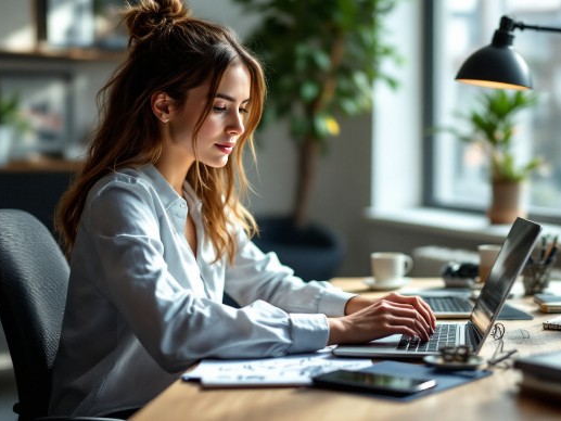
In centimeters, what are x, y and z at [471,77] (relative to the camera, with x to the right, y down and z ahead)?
(42, -29, 204)

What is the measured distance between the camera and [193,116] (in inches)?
70.3

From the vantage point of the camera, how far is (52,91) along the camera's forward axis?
4.32m

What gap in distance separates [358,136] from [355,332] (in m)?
2.72

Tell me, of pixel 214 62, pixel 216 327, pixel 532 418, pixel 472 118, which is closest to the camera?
pixel 532 418

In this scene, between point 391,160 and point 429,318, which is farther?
point 391,160

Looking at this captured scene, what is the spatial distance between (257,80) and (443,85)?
2.38 meters

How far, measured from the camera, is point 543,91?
11.8ft

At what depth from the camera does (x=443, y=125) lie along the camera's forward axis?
13.6ft

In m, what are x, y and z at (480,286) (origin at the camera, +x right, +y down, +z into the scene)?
(0.48, 0.18, 2.25)

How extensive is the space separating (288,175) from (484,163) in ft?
3.73

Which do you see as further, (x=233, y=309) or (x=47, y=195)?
(x=47, y=195)

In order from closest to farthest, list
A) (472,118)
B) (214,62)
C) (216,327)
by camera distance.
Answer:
(216,327)
(214,62)
(472,118)

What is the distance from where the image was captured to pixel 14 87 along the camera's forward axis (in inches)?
167

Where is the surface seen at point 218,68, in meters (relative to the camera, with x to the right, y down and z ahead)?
(-0.12, -0.27, 1.78)

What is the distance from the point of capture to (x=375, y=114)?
4111mm

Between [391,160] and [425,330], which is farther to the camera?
[391,160]

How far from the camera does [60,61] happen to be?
4.34 m

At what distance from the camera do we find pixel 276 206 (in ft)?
15.4

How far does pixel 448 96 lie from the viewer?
13.6ft

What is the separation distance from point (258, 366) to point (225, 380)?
0.11 m

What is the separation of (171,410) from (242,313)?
1.01 feet

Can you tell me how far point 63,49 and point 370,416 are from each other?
124 inches
